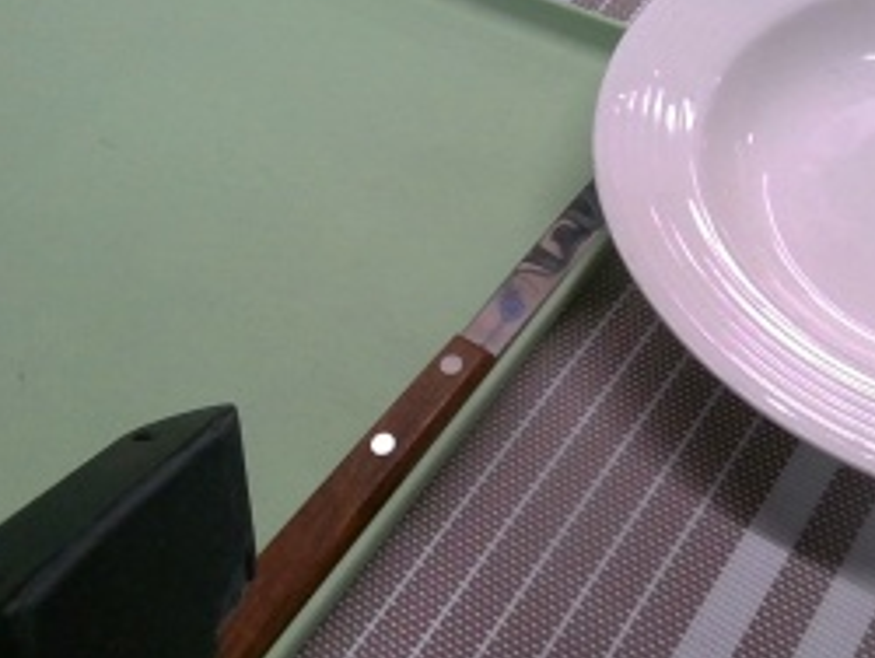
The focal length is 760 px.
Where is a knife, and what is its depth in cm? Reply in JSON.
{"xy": [320, 533], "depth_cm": 18.2}
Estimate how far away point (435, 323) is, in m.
0.224
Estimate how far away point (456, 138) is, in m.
0.259
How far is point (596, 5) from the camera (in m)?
0.283
